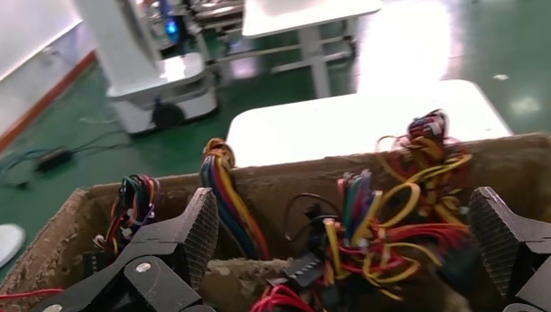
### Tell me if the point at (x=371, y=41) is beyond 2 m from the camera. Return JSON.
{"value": true}

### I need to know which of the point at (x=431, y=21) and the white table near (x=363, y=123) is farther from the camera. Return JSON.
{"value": "point at (x=431, y=21)"}

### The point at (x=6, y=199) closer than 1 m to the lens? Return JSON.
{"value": false}

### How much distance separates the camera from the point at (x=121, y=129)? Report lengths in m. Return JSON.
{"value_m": 2.81}

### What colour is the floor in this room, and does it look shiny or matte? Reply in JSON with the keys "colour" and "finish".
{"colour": "green", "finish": "shiny"}

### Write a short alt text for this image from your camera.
A robot gripper held over an open box of tangled, multicoloured wires in an indoor workspace.

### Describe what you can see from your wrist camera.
My two dark gripper fingers are reaching toward a worn brown box with bundles of colourful wires inside. Behind it are white tabletops and a white piece of equipment with a glowing blue light. A dark cable also lies on the floor to the left.

